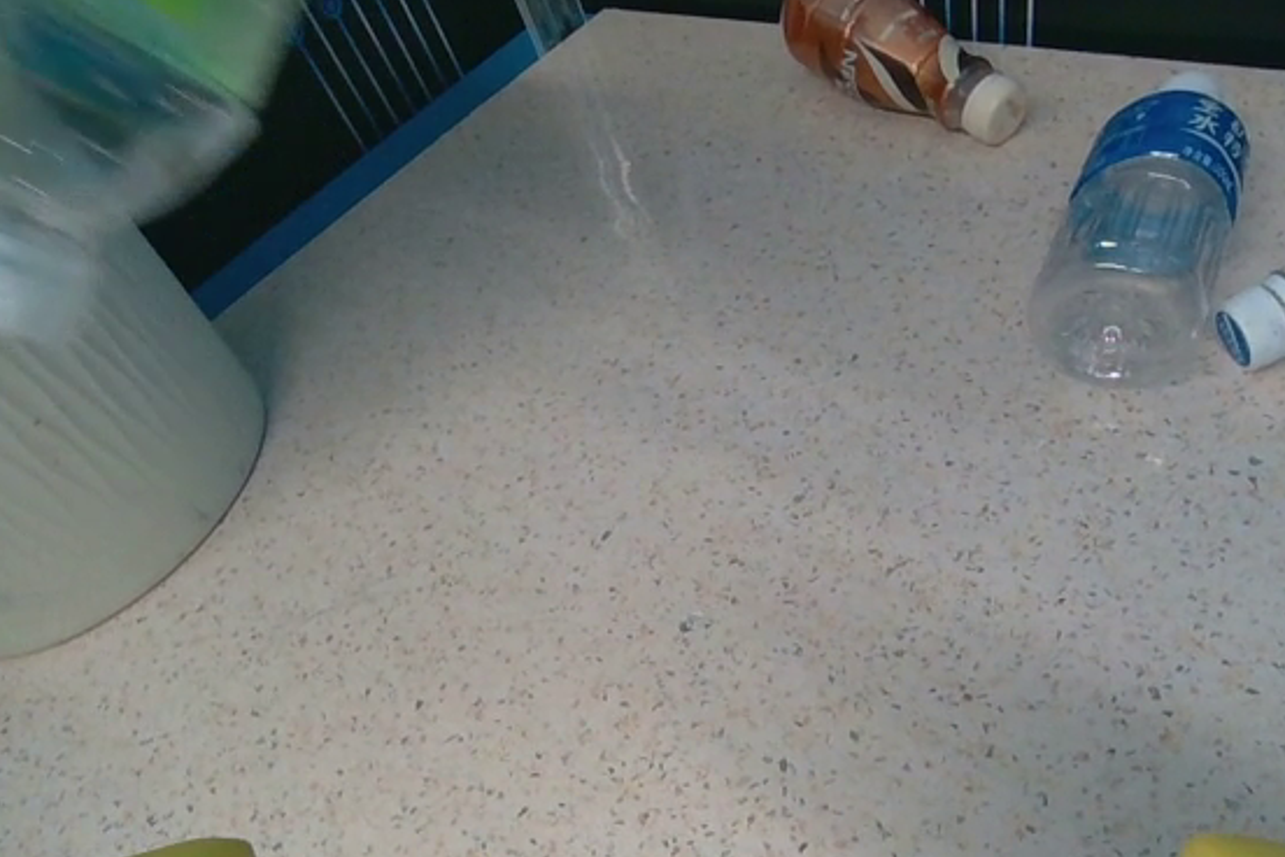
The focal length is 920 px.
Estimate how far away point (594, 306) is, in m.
0.504
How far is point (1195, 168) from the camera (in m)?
0.354
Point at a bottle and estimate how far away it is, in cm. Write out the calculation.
Position in the image: (1118, 308)
Opposite edges: (1068, 208), (1222, 245)
Span in pixels = sqrt((1222 - 1068)**2 + (245 - 208)**2) = 158 px
True span ~ 6.0 cm
Depth = focal length * true span / span in pixels = 920 * 6.0 / 158 = 34.9 cm
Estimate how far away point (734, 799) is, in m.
0.313
